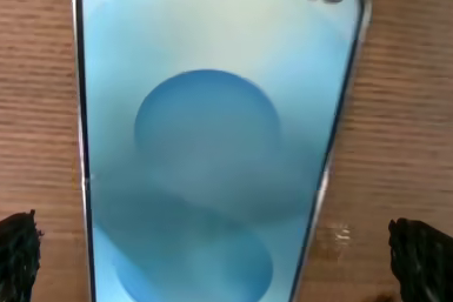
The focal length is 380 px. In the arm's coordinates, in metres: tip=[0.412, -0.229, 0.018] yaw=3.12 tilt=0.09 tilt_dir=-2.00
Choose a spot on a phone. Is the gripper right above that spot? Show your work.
Phone: at (212, 126)
Going straight down, the gripper lands at: (217, 185)
Gap right in the picture: about -0.001 m
Gap up in the picture: about 0.020 m
Picture right, in the arm's axes = (cos(yaw), sin(yaw)) = (cos(3.12), sin(3.12)) = (-1.000, 0.022)
Picture up, in the arm's axes = (-sin(yaw), cos(yaw)) = (-0.022, -1.000)
Move = gap right * picture right + gap up * picture up = -0.001 * (-1.000, 0.022) + 0.020 * (-0.022, -1.000) = (0.001, -0.020) m
Target = tip + move = (0.412, -0.229) + (0.001, -0.020) = (0.413, -0.249) m
Distance to move = sqrt(0.001^2 + (-0.020)^2) = 0.02002 m
Lined up (within 0.02 m)? 0.02002 >= 0.02, so no
